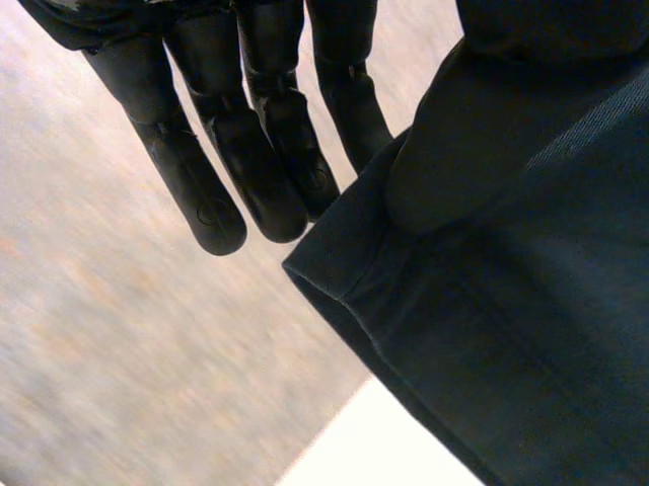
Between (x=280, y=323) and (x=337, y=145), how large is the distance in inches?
13.53

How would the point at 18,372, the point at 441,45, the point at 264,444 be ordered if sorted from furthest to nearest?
the point at 441,45, the point at 264,444, the point at 18,372

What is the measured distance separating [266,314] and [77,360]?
0.295m

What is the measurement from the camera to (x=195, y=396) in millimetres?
648

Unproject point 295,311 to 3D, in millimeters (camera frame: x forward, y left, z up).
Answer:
(704, 53, -115)

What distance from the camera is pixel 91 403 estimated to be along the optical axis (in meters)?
0.605

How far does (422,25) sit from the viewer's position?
81.6cm

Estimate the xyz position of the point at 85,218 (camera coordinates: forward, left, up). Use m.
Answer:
(0.618, 0.375, 0.044)

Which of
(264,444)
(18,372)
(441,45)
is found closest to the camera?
(18,372)

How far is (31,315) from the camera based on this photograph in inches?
23.21

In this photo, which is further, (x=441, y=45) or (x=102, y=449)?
(x=441, y=45)

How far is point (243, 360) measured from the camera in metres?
0.674

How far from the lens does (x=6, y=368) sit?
0.577 metres

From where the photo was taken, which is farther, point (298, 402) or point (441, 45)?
point (441, 45)

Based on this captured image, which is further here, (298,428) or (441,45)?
(441,45)

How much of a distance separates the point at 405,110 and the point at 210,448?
0.711m

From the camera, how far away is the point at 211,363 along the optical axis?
0.659 m

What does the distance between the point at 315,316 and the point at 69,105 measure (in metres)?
0.527

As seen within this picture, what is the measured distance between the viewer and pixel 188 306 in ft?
2.144

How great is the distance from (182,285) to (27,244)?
0.230 meters

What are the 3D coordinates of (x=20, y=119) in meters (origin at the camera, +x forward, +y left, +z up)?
(0.600, 0.464, 0.193)

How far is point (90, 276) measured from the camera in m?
0.615

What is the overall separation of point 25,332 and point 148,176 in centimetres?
29.5
